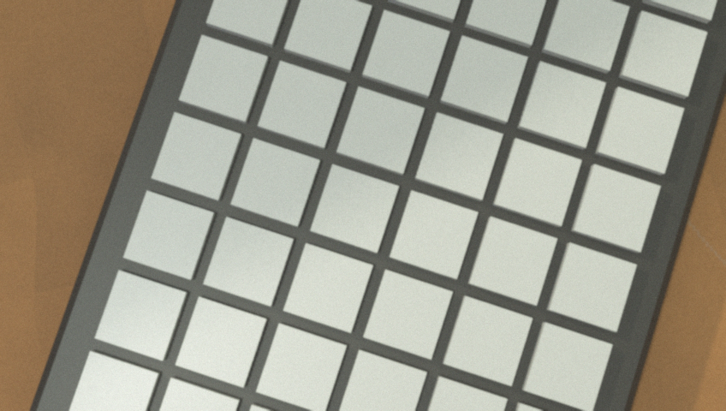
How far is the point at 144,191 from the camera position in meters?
0.25

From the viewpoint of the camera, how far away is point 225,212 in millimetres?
254

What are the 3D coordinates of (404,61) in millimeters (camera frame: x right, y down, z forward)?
(10, -33, 256)

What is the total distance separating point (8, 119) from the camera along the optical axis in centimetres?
26.9

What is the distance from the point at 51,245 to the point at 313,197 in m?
0.07

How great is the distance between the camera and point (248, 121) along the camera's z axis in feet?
0.84

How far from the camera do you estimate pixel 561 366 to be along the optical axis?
0.819 feet

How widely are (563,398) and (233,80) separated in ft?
0.34

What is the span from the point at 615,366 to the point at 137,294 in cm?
11.0

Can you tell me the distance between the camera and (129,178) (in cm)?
25.5

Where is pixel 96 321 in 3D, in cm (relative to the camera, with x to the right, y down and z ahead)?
(-6.0, 2.6, 25.1)

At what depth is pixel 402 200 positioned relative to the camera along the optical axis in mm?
256

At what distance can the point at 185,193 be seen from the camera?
0.835 feet

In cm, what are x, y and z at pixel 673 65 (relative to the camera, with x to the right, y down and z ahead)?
(7.2, -3.2, 25.7)

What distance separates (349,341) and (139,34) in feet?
0.30

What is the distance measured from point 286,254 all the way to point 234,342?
0.02 m

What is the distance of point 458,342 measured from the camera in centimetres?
25.0
